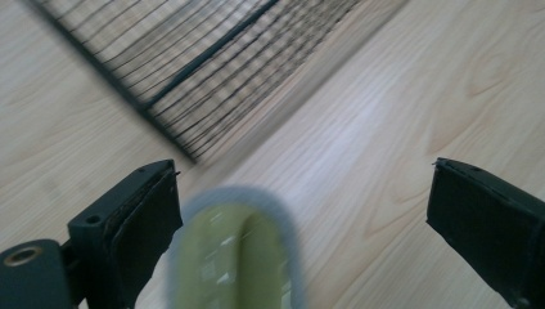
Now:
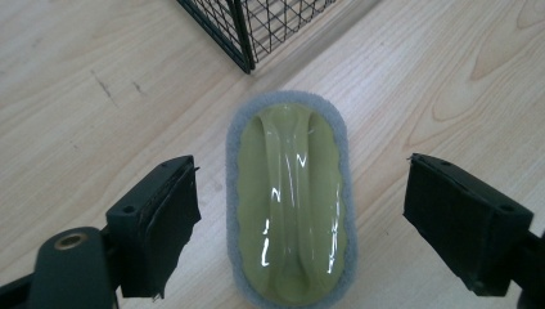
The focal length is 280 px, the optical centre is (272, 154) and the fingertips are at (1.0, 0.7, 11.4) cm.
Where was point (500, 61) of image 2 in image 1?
[457, 130]
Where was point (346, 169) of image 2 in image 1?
[299, 269]
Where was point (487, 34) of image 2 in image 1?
[439, 103]
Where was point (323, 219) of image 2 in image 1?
out of view
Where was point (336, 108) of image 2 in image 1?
[284, 199]
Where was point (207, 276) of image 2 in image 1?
out of view
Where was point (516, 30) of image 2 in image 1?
[467, 98]
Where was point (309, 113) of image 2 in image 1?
[246, 217]
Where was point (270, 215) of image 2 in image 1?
out of view
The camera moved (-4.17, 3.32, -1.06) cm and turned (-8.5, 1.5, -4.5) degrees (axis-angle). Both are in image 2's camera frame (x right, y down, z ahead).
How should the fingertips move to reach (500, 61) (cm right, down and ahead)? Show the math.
Match in image 1: (457, 130)
Lens distortion: small
With the camera's turn undone = (457, 130) rotated by (8.5, -1.5, 4.5) degrees = (453, 103)
Disparity in x = 453 - 500 = -47 px
Pixels from centre = 453 - 272 = 181 px
Depth = (focal length × move right - pixels from centre × move ahead) / disparity = (280 × (-4.17) - 181 × (-1.06)) / (-47) = (-1167.6 - (-191.86)) / (-47) = -975.74 / (-47) = 20.8 cm
Right of the camera ≈ 17.1 cm
Down from the camera ≈ -7.0 cm
From the fingertips = (right, down, depth) - fingertips = (17.1, -7.0, 20.8) - (1.0, 0.7, 11.4) = (16.1, -7.7, 9.4) cm
Would closing now pinch that exact spot? no
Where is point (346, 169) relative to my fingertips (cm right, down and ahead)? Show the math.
Match in image 1: (299, 269)
Lens distortion: small
With the camera's turn undone = (299, 269) rotated by (8.5, -1.5, 4.5) degrees = (283, 224)
Disparity in x = 283 - 346 = -63 px
Pixels from centre = 283 - 272 = 11 px
Depth = (focal length × move right - pixels from centre × move ahead) / disparity = (280 × (-4.17) - 11 × (-1.06)) / (-63) = (-1167.6 - (-11.66)) / (-63) = -1155.94 / (-63) = 18.3 cm
Right of the camera = (x - centre x) × depth / focal length = (346 - 272) × 18.3 / 280 = 4.8 cm
Down from the camera = (y - centre y) × depth / focal length = (169 - 154) × 18.3 / 280 = 1.0 cm
From the fingertips = (right, down, depth) - fingertips = (4.8, 1.0, 18.3) - (1.0, 0.7, 11.4) = (3.8, 0.3, 6.9) cm
Would closing now pinch that exact spot? no
